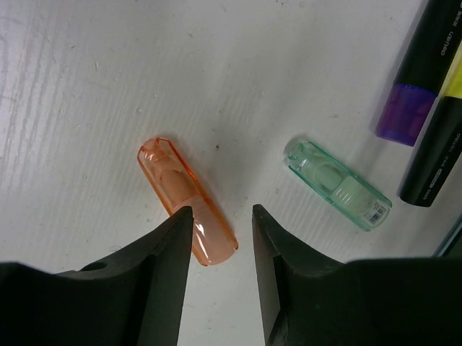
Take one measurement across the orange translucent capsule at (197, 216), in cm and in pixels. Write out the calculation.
Actual size ≈ 8.3 cm
Edge pixels: (148, 140), (225, 259)
Size in pixels = sqrt((225 - 148)^2 + (259 - 140)^2) = 142 px
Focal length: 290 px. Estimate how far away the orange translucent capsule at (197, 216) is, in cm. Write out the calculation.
Distance from the camera = focal length * actual size / size in pixels = 290 * 8.3 / 142 = 17.0 cm
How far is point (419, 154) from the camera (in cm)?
18.8
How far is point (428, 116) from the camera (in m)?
0.182
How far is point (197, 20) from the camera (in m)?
0.138
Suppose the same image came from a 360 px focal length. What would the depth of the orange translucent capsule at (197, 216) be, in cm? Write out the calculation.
Distance from the camera = focal length * actual size / size in pixels = 360 * 8.3 / 142 = 21.0 cm
